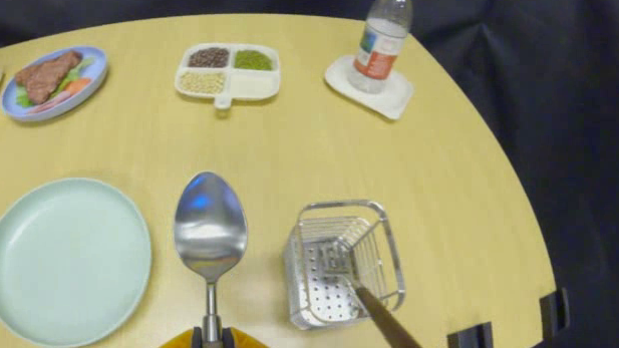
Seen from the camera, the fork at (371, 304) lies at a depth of 214 mm.
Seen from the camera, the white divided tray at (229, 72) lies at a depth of 464 mm.
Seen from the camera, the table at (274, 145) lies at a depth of 414 mm.
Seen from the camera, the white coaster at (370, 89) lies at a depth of 502 mm.
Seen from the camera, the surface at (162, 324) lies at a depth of 244 mm.
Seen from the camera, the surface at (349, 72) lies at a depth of 520 mm.
